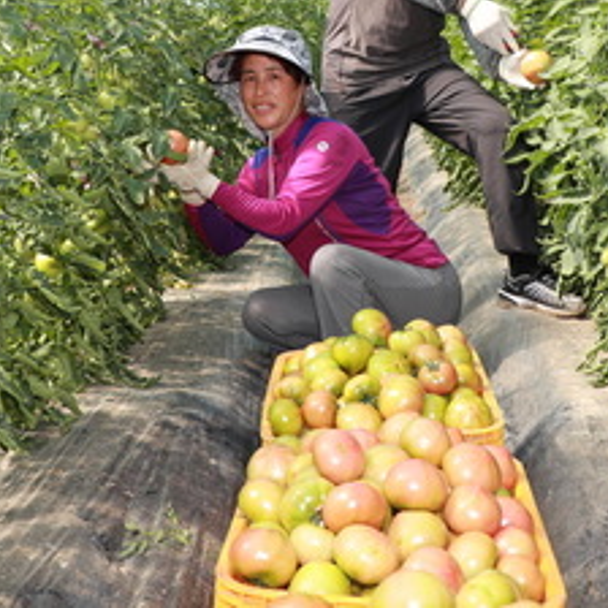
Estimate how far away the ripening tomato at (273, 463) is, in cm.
224.6
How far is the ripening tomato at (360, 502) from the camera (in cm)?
197.9
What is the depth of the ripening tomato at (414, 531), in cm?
196.2
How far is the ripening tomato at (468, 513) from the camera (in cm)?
199.4
